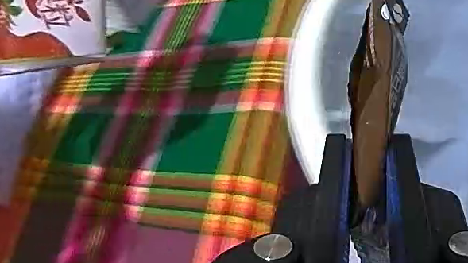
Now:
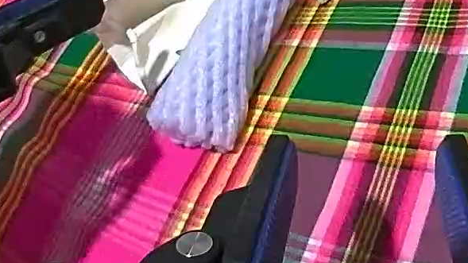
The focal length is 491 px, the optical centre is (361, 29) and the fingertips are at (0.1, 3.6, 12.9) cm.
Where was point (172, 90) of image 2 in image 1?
out of view
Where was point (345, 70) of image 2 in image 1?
[86, 134]
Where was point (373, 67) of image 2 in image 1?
[104, 130]
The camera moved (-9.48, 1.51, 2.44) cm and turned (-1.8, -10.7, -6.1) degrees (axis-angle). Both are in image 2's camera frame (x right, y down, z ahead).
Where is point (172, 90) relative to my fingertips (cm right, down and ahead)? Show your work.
Match in image 1: out of view, so can't triangulate
Depth ~ 20.4 cm
Right of the camera ~ -8.3 cm
Down from the camera ~ 2.7 cm
From the fingertips = (right, down, depth) - fingertips = (-8.3, 2.7, 20.4) - (0.1, 3.6, 12.9) = (-8.4, -0.9, 7.5) cm
Would the fingertips close on that exact spot? no
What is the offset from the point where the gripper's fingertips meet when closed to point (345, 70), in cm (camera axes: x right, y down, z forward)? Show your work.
Match in image 1: (86, 134)
Lens distortion: too large to triangulate
Depth ~ 21.8 cm
Right of the camera = (x - centre x) * depth / focal length = (345 - 361) * 21.8 / 491 = -0.7 cm
Down from the camera = (y - centre y) * depth / focal length = (70 - 29) * 21.8 / 491 = 1.8 cm
From the fingertips = (right, down, depth) - fingertips = (-0.7, 1.8, 21.8) - (0.1, 3.6, 12.9) = (-0.8, -1.8, 8.9) cm
Would the fingertips close on that exact spot? no
